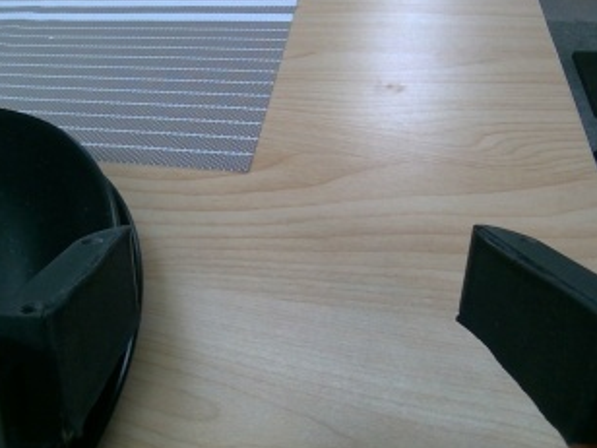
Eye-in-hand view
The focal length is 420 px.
farther one between pixel (82, 63) and pixel (357, 278): pixel (82, 63)
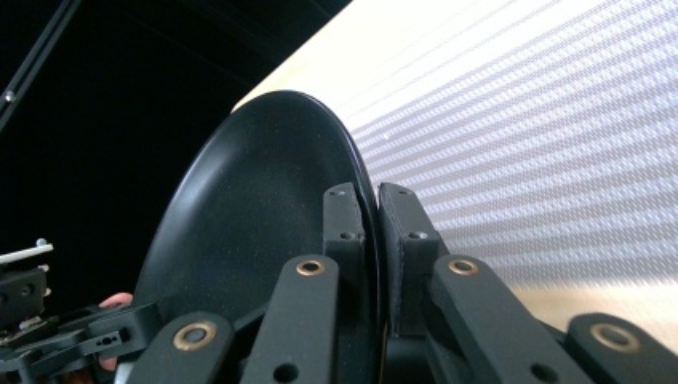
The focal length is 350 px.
farther one between pixel (74, 269) and pixel (224, 157): pixel (74, 269)
